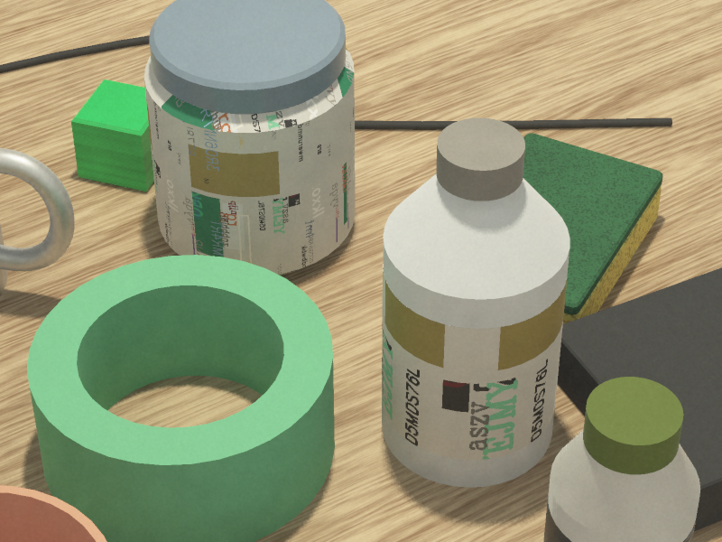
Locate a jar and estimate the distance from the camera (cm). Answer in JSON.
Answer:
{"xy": [252, 130], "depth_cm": 71.4}

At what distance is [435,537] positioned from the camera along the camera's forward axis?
662 millimetres

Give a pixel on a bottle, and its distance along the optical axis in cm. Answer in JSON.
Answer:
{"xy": [624, 471], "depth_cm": 55.9}

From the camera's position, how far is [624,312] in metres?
0.72

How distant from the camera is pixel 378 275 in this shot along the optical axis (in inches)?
30.41

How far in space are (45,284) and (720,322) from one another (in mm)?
281

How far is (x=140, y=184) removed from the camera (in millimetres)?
813

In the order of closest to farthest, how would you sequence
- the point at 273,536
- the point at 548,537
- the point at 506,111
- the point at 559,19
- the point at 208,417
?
the point at 548,537 < the point at 273,536 < the point at 208,417 < the point at 506,111 < the point at 559,19

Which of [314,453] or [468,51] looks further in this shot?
[468,51]

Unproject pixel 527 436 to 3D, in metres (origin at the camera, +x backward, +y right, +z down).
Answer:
(-0.673, 0.062, 0.061)

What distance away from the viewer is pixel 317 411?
65.2 cm

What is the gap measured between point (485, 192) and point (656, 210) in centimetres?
20.1

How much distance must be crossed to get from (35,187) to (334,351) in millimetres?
136

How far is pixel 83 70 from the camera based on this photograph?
88.9 cm

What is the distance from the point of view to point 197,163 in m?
0.73

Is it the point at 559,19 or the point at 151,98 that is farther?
the point at 559,19

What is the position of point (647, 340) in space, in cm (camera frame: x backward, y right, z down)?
(-70.6, 11.1, 2.7)

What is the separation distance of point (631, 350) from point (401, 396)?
0.10 metres

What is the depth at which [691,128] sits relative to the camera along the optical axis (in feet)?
2.79
